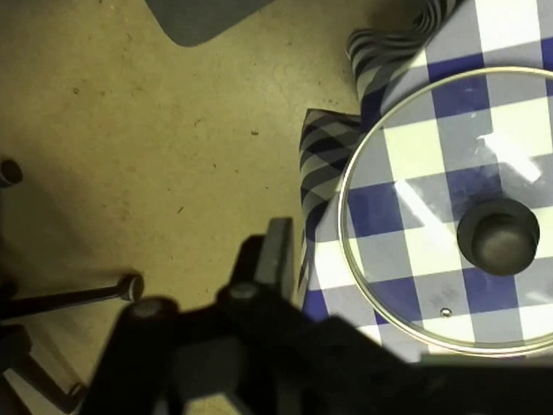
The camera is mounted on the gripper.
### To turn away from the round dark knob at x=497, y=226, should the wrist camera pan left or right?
left

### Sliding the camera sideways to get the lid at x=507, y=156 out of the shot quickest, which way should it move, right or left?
left

